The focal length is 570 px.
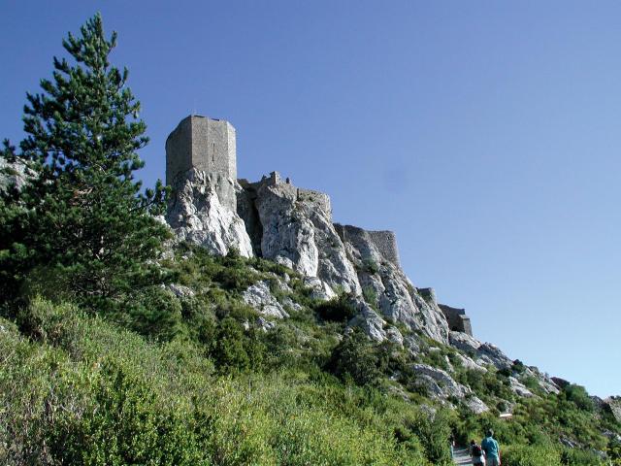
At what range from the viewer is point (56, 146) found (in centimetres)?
2156

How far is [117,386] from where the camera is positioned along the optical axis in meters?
11.0

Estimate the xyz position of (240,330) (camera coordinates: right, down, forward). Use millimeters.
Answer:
(-3376, 4680, 27531)

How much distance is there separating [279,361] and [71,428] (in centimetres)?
1706

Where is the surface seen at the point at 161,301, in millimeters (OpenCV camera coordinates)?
(-5526, 2538, 21281)

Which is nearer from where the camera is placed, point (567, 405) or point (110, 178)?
point (110, 178)

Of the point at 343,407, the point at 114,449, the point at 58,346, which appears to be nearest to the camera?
the point at 114,449

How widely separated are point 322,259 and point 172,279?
82.4ft

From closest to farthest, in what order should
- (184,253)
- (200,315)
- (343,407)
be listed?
(343,407) → (200,315) → (184,253)

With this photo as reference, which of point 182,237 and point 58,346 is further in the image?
point 182,237

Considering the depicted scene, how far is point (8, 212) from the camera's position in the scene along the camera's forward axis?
19172 millimetres

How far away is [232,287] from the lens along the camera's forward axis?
35.3 meters

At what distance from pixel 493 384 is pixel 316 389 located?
21.6 meters

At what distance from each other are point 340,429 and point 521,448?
8.45 metres

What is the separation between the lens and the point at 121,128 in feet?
73.0

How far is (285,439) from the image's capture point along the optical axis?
41.0 ft

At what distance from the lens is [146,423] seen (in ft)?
32.2

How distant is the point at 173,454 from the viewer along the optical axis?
964cm

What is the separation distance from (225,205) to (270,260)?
539 centimetres

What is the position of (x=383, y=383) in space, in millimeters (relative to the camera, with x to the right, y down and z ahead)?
(3785, 7796, 29641)

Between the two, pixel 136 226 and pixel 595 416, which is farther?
pixel 595 416

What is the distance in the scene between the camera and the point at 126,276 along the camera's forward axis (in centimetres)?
2033

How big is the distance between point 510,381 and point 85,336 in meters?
35.3
